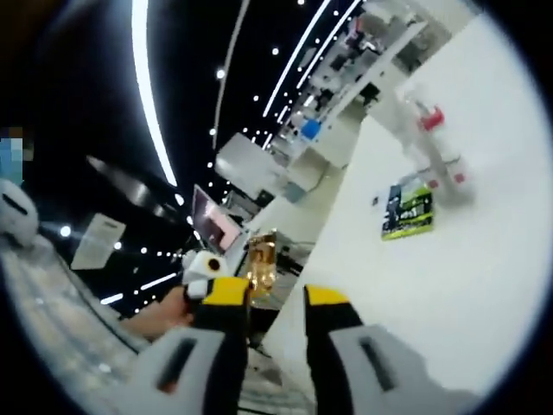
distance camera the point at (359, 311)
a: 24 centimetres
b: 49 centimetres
a
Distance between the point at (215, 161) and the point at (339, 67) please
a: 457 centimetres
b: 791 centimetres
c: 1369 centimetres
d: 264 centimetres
a
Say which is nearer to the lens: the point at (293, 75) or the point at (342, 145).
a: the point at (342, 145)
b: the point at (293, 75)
a
